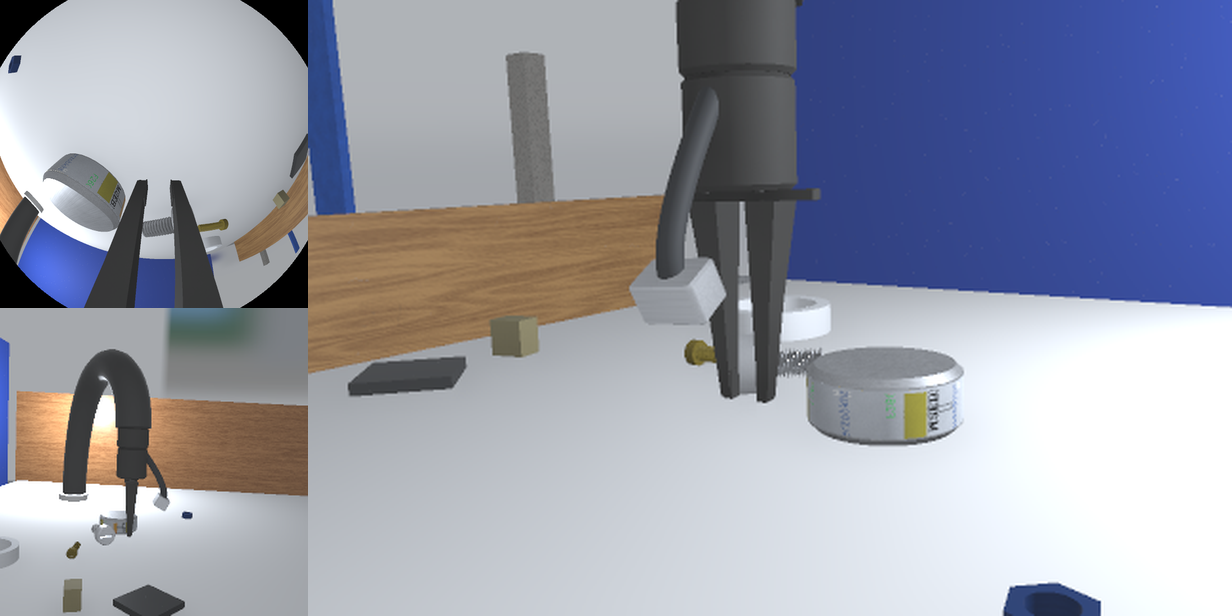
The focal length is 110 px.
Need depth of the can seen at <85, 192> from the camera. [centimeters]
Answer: 5.8 centimeters
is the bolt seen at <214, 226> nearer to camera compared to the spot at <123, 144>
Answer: No
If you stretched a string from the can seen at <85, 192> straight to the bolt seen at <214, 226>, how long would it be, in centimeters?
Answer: 16.6 centimeters
